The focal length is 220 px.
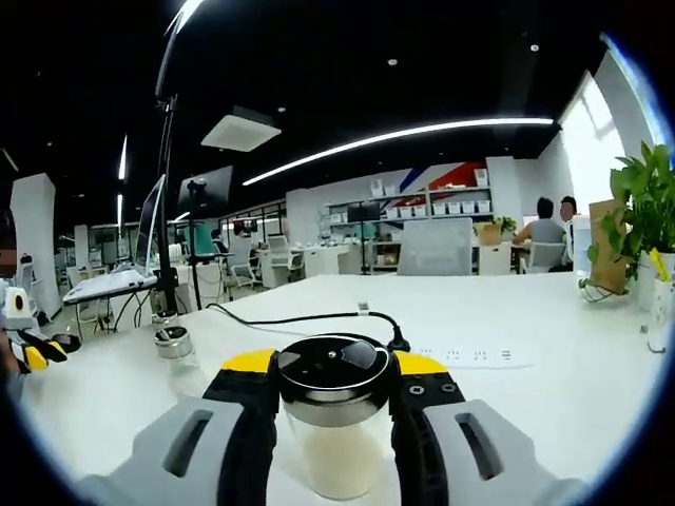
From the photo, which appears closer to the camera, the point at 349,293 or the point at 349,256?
the point at 349,293

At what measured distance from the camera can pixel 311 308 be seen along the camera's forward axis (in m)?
0.57

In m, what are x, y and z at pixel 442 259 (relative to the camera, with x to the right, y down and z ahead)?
(0.621, 0.045, 1.185)

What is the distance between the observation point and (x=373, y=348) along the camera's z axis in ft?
0.33

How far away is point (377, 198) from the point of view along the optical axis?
5.00m

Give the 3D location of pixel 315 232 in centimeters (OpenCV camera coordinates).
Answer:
(-48.3, -49.0, 549.8)

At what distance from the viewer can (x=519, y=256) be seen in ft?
6.21

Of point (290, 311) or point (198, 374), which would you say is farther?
point (290, 311)

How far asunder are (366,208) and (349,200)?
158.1 cm

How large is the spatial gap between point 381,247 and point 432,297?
4.61 m

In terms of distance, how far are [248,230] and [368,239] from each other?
8.758 feet

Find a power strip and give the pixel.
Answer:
[470, 356]

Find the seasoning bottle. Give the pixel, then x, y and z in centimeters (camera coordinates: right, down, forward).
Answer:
[332,426], at (-0.1, 7.6, 7.6)

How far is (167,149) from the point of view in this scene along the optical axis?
0.51 m

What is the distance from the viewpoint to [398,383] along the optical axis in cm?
7.8

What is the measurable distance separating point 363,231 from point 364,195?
69.31 inches

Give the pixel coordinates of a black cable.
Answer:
(316, 315)

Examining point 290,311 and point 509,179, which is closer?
point 290,311

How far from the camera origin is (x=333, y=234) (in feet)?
17.71

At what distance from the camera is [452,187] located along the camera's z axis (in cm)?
410.2

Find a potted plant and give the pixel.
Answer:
(636, 211)
